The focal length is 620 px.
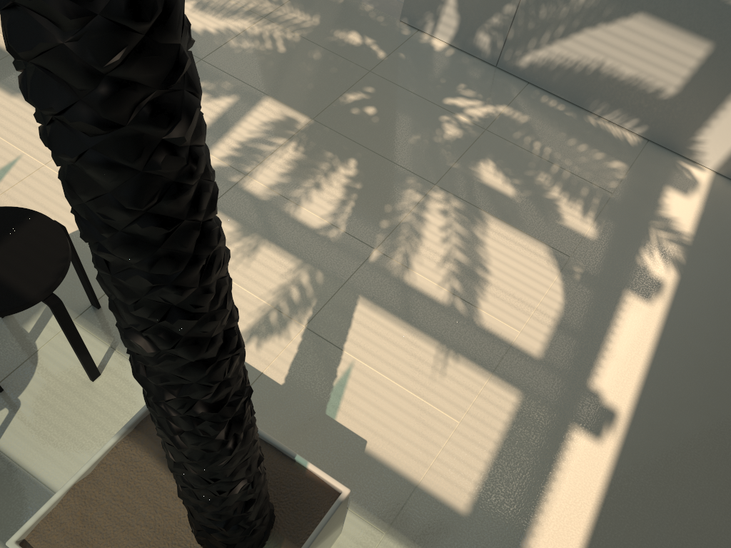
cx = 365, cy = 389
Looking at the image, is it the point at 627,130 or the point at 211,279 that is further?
the point at 627,130

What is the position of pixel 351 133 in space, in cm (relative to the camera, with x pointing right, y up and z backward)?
(-11, 201, -487)

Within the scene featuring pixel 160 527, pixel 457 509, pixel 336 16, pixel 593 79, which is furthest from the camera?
pixel 336 16

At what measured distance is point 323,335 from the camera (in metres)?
3.90

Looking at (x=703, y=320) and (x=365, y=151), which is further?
(x=365, y=151)

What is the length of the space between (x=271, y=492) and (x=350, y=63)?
4.15 meters

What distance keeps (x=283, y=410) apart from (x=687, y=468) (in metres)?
2.41

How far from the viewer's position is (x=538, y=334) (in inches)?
160

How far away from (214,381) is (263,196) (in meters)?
3.35

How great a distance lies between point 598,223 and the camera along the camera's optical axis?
4.64 m

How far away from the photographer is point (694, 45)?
4.65 meters

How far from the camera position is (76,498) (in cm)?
262

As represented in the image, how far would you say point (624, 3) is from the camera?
473 centimetres

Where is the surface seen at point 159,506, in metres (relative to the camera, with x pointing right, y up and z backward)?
(-0.87, -0.50, -2.64)

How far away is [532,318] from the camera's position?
4136mm

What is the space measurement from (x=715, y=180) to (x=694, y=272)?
1095 mm

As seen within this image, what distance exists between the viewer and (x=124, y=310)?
1191 millimetres

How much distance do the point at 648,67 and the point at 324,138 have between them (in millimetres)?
2609

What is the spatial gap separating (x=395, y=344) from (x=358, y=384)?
0.38 m

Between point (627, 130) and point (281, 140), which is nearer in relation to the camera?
point (281, 140)

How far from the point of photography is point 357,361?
12.6 feet

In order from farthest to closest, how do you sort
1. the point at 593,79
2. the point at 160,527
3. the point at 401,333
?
the point at 593,79, the point at 401,333, the point at 160,527

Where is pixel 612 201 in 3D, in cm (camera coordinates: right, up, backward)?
(189, 144, -478)
